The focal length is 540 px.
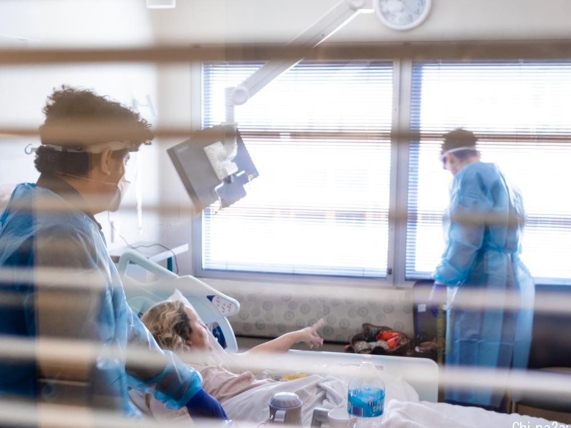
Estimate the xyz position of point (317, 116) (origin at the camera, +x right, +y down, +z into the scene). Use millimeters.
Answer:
(106, -325, 1780)

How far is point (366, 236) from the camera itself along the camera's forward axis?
1864mm

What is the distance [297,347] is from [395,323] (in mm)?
724

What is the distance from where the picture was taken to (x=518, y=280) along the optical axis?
152cm

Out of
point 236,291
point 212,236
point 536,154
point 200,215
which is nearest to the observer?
point 536,154

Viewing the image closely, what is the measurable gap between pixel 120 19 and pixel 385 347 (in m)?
1.80

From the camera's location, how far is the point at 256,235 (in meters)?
1.27

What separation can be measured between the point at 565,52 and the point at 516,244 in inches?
26.2

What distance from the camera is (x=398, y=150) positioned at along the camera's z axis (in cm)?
54

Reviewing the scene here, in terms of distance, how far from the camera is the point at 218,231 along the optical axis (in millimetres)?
1238

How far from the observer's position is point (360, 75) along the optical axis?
2182 millimetres

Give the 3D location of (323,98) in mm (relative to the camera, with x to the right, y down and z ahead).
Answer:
(168, -507, 2355)

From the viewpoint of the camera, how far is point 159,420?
3.15 ft

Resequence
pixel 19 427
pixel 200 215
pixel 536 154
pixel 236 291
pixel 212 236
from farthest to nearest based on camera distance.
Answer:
pixel 236 291 > pixel 212 236 > pixel 200 215 > pixel 19 427 > pixel 536 154

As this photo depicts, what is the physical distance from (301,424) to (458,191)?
0.44 m

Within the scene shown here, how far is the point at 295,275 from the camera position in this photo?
4.63ft

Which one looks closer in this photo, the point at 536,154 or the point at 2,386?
the point at 536,154

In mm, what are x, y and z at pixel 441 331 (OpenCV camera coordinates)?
(687, 516, 2362)

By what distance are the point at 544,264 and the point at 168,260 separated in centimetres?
141

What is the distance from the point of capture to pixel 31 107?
775 mm

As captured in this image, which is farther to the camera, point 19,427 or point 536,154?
point 19,427

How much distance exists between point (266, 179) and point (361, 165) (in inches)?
31.6
